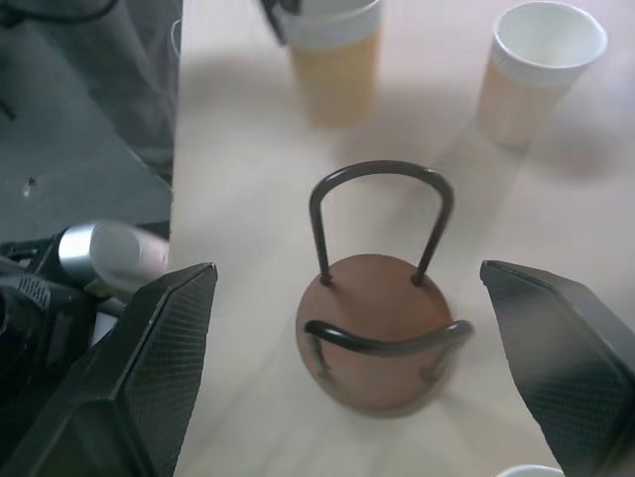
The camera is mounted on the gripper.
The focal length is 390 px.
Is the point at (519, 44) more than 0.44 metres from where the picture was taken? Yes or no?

No.

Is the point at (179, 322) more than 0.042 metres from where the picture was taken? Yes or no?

Yes.

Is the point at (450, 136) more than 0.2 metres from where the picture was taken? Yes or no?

Yes.

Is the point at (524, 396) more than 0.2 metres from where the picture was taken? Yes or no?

No.

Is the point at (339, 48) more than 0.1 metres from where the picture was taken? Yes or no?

Yes.

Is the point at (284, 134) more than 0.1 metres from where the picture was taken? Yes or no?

Yes.

